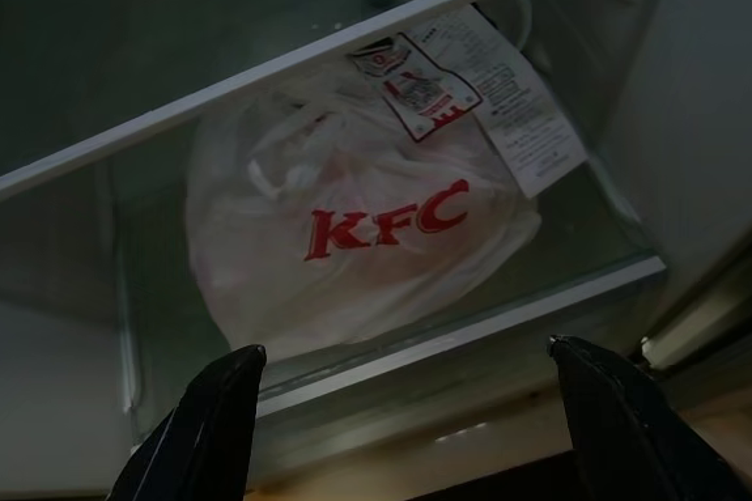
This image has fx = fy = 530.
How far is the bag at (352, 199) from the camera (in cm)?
35.9
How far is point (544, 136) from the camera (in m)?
0.35
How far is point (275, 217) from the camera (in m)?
0.34
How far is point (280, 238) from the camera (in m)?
0.34
